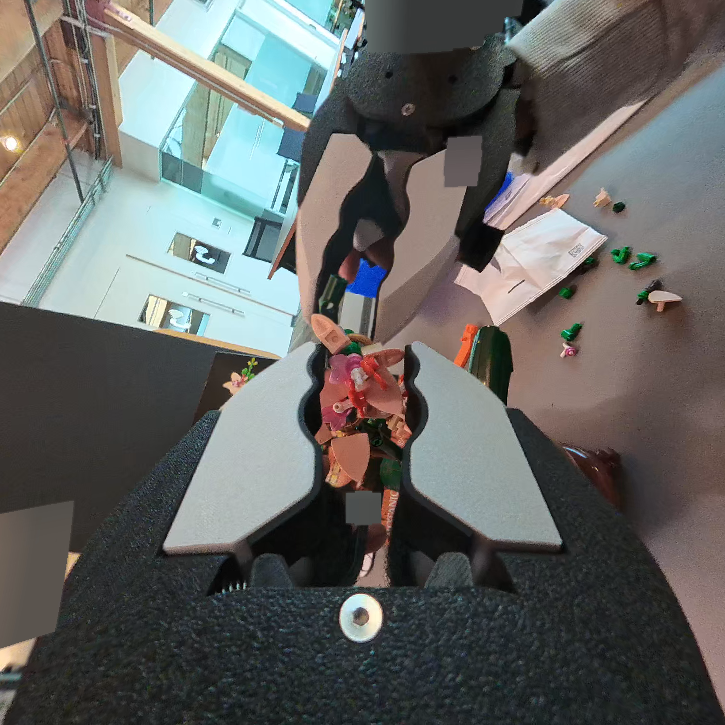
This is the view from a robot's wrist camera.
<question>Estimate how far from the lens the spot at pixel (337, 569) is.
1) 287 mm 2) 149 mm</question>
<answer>2</answer>
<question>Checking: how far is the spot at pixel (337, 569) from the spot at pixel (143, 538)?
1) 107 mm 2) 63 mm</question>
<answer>1</answer>
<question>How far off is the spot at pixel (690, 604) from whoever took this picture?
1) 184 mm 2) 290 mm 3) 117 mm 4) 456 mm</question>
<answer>1</answer>
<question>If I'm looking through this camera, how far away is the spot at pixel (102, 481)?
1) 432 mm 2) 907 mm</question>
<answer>1</answer>
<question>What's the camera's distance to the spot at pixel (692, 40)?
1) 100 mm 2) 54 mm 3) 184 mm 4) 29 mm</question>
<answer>3</answer>
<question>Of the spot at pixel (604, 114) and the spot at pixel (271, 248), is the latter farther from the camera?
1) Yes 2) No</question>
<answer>1</answer>
